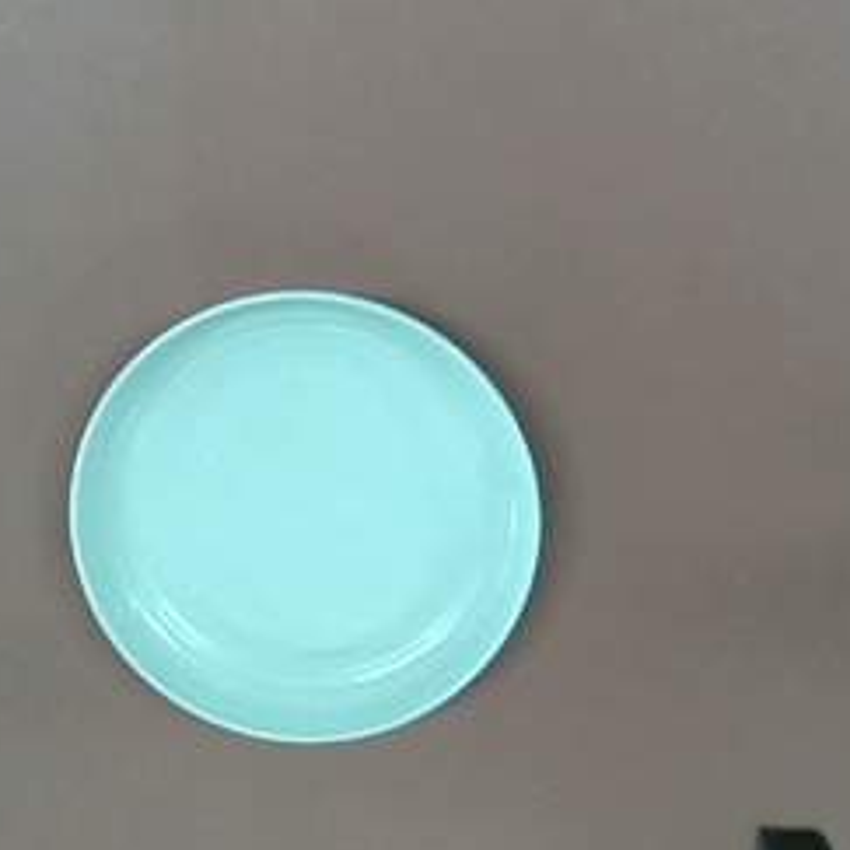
Give me the depth of the blue plate. Answer in a sentence.
Along the camera's viewing axis, the blue plate is 59.1 cm out.
will need to grip the blue plate, how wide is it
Answer in a sentence.
The real-world width of the blue plate is close to 19.9 cm.
